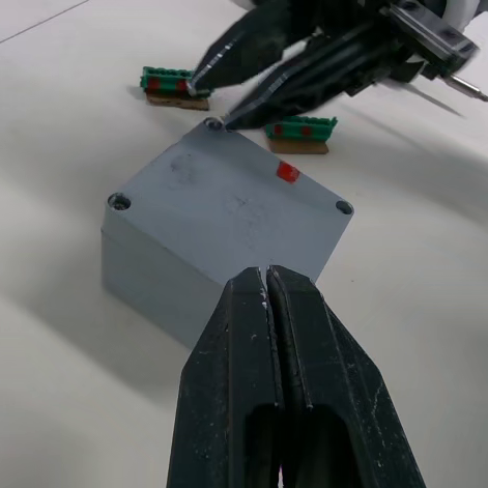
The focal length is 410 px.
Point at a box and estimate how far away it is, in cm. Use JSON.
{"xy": [222, 214], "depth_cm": 13.9}
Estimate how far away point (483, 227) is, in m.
0.262
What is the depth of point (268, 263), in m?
0.132
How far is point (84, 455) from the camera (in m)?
0.128
